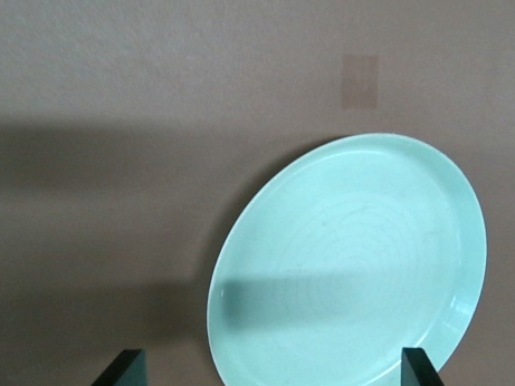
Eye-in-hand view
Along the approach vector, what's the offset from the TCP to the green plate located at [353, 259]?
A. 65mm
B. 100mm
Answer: B.
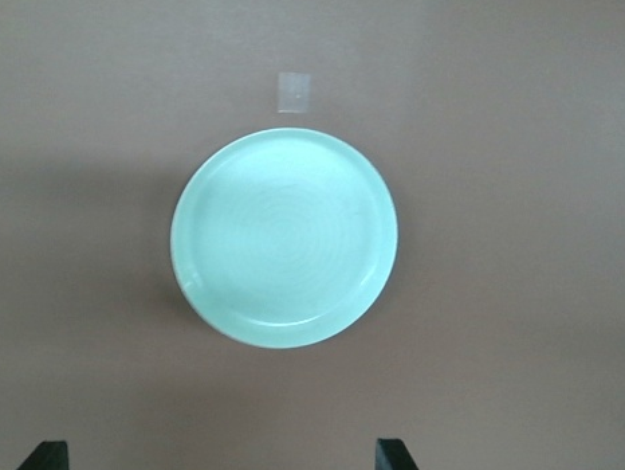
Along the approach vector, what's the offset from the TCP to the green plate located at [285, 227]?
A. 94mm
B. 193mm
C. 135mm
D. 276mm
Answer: D.
